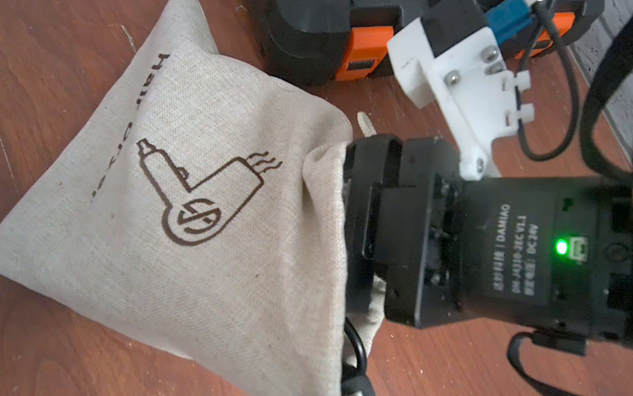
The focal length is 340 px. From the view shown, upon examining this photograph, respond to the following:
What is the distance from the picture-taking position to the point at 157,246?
0.164 m

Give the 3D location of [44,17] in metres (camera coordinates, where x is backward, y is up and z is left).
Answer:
(-0.268, 0.124, 0.200)

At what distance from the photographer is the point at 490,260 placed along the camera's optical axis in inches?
4.89

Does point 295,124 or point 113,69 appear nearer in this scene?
point 295,124

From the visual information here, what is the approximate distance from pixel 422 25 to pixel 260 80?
9.6 centimetres

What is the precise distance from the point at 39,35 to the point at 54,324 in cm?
19.3

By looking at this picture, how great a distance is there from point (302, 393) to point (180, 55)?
0.650 feet

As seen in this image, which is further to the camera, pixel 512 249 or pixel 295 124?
pixel 295 124

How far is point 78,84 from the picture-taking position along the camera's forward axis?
0.261m

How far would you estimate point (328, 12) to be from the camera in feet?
0.801

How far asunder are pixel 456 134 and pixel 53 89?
27.3cm

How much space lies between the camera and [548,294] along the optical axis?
11.1 centimetres

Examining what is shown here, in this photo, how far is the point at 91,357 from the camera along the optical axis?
213 millimetres

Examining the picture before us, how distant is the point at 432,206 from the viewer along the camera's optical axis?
0.128m

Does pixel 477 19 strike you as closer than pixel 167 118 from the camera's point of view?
Yes

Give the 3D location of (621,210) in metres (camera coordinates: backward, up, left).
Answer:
(-0.104, -0.004, -0.099)

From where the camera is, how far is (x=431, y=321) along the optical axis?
127 millimetres

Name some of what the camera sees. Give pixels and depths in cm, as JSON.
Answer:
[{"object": "beige cloth bag", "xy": [192, 199], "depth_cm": 17.3}]
